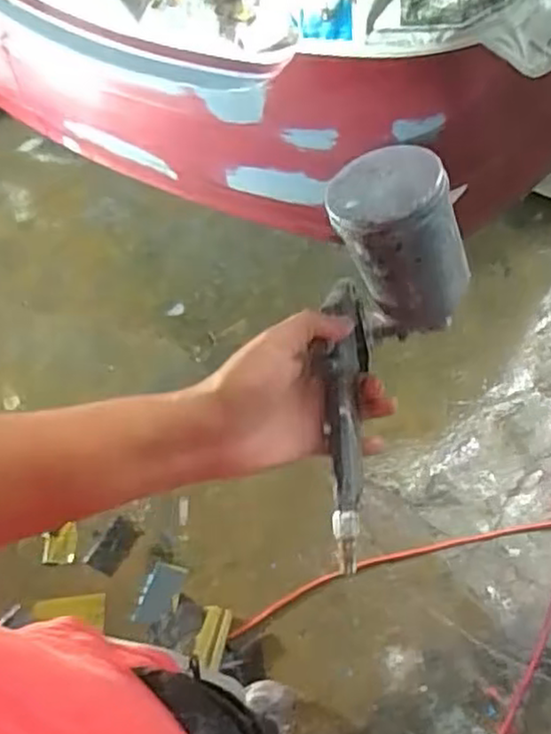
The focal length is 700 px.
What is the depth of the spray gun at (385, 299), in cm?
50.1
